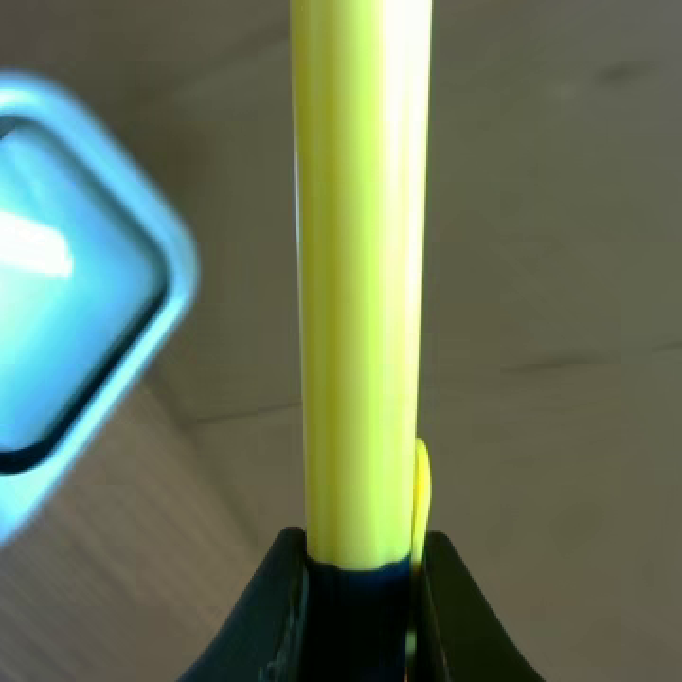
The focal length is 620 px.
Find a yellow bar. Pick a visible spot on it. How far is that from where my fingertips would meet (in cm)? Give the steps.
Where the fingertips would meet: pixel (371, 563), depth ≈ 9.5 cm
Yellow bar: pixel (360, 38), depth ≈ 5.5 cm
Forward = object depth - fingertip depth = 5.5 - 9.5 = -4.0 cm
Right of the fingertips ≈ -0.1 cm
Down from the fingertips ≈ -6.2 cm
Distance = sqrt(forward^2 + right^2 + down^2) = sqrt((-4.0)^2 + (-0.1)^2 + (-6.2)^2) = 7.4 cm
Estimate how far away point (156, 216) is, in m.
0.199
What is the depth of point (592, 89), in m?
0.185
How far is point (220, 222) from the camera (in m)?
0.248
